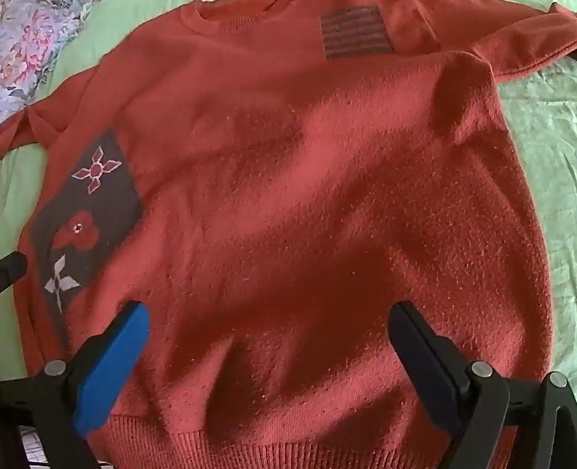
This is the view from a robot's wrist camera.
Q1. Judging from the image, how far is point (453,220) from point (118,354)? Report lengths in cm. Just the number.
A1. 18.0

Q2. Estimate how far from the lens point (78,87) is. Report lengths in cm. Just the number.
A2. 30.3

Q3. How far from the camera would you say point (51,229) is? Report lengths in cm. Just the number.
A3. 22.3

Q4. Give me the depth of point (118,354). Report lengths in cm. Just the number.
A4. 7.8

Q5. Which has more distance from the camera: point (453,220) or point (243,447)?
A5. point (453,220)

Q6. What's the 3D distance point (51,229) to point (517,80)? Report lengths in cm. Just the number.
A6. 44.3

